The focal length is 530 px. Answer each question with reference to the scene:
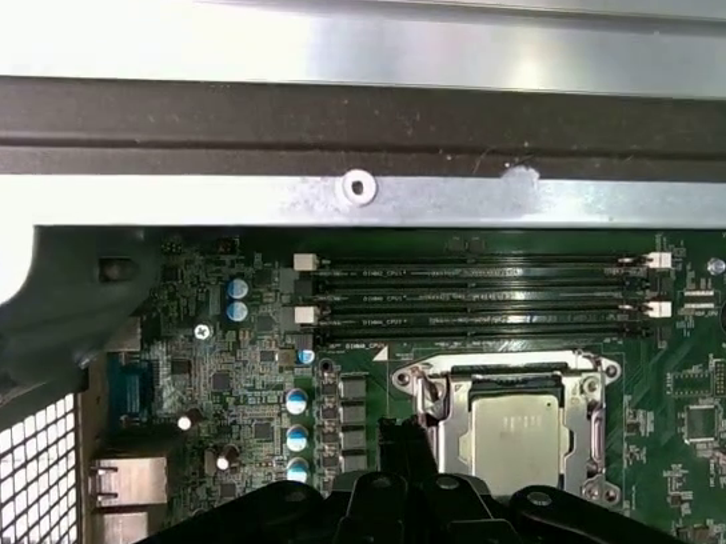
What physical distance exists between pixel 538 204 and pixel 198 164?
4.8 cm

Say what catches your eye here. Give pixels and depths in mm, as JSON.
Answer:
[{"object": "cpu", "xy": [514, 438], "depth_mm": 226}, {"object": "case wall", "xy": [374, 136], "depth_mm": 72}]

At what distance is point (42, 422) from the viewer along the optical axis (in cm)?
15.8

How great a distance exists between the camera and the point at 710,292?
24.3 centimetres

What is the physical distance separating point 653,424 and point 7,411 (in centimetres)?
25.2

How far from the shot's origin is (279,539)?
0.327 ft

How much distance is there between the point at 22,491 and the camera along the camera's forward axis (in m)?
0.146

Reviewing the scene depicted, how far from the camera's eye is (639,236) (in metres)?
0.238

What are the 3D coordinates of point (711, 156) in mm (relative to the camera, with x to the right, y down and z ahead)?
(52, -17, 77)

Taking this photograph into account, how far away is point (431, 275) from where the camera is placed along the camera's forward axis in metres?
0.228

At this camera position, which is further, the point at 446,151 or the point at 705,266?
the point at 705,266

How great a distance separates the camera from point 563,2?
10.28 inches

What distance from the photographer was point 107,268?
0.429 ft

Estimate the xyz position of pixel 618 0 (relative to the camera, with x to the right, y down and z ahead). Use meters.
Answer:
(0.131, -0.139, 0.264)

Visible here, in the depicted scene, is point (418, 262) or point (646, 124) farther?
point (418, 262)

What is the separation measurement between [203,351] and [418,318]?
9.1 cm

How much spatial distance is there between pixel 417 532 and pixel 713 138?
0.090 meters

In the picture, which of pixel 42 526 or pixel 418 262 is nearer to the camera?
pixel 42 526
